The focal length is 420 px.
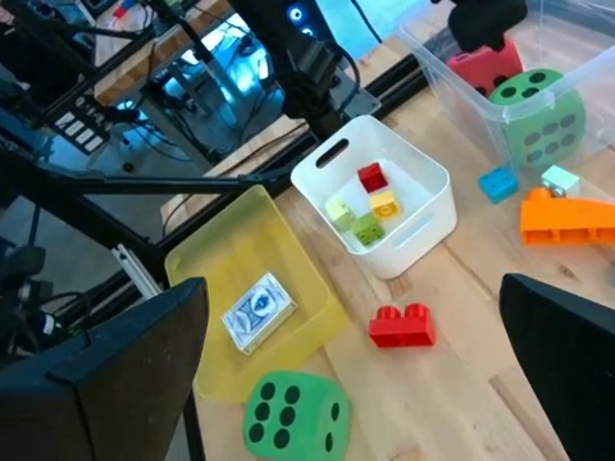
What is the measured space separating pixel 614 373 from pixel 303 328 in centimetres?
39.4

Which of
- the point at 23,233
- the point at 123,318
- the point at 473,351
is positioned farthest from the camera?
the point at 23,233

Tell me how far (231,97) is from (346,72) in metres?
2.05

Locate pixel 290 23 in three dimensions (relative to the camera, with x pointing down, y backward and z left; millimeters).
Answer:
(-264, -531, 21)

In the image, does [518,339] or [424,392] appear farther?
[424,392]

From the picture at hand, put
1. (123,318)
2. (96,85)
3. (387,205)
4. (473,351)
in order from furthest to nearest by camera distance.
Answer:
(96,85), (387,205), (473,351), (123,318)

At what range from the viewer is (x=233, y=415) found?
50.5cm

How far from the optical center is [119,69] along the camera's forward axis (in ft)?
5.00

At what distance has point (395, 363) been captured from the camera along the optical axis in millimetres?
441

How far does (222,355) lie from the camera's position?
55.7 cm

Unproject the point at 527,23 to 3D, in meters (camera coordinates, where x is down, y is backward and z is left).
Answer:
(-0.317, -0.618, -0.337)

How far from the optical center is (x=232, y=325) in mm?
555

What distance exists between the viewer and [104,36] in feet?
5.70

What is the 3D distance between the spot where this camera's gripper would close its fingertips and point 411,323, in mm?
334

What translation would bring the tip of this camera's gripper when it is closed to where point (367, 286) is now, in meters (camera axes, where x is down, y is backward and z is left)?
(0.050, -0.401, -0.058)

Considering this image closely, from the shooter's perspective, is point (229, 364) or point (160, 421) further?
point (229, 364)

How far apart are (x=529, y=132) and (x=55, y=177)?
1.829 feet

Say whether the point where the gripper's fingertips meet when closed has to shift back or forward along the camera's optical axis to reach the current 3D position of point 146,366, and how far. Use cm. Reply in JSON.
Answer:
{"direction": "back", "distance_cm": 3.2}

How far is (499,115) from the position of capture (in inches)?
14.39

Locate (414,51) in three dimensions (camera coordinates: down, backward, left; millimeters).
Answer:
(-208, -477, -125)

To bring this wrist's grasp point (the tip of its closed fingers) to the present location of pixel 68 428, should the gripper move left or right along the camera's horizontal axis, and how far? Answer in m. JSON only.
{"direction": "left", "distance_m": 0.048}

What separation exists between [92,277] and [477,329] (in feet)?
8.05

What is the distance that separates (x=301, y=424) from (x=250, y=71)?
269.5 centimetres

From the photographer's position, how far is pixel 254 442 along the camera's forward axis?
0.39 meters

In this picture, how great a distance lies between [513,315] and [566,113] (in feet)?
1.23

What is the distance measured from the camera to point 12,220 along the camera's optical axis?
3449mm
